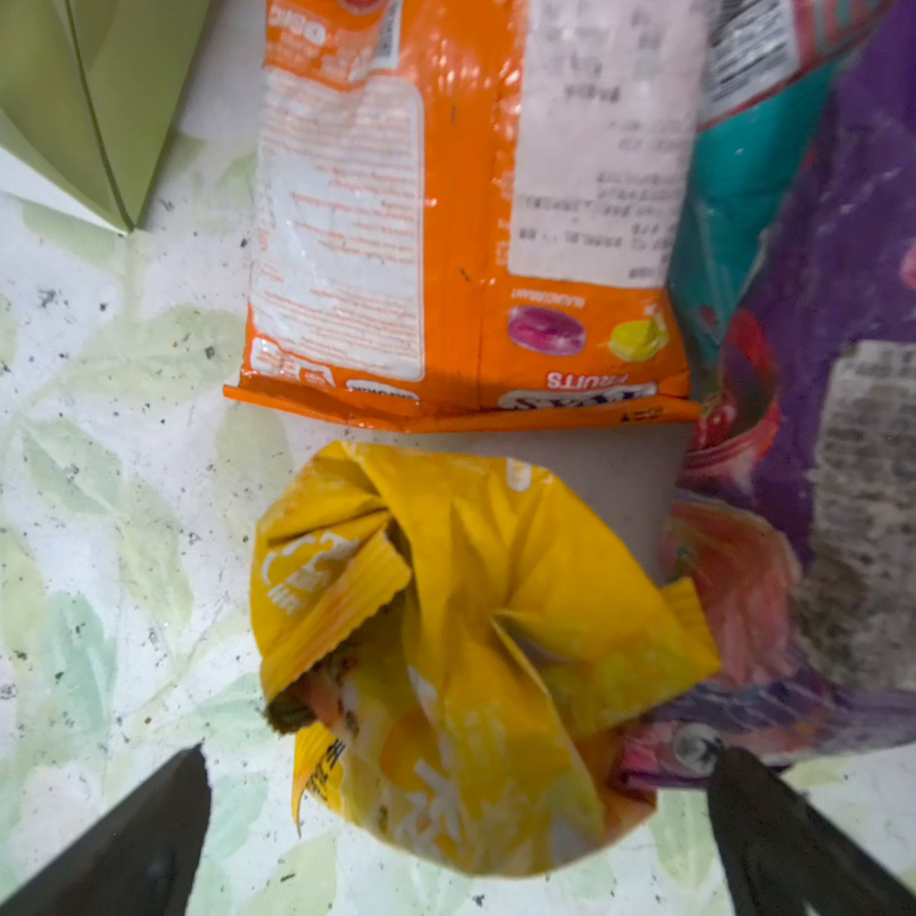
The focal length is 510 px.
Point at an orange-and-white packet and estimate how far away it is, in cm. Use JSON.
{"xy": [471, 173], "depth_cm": 10.2}
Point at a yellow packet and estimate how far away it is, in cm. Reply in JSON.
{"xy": [471, 634], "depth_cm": 8.5}
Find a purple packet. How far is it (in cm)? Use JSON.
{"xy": [898, 520], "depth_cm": 9.1}
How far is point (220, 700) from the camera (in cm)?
16.3
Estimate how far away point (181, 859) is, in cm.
8.3
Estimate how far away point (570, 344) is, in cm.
12.0
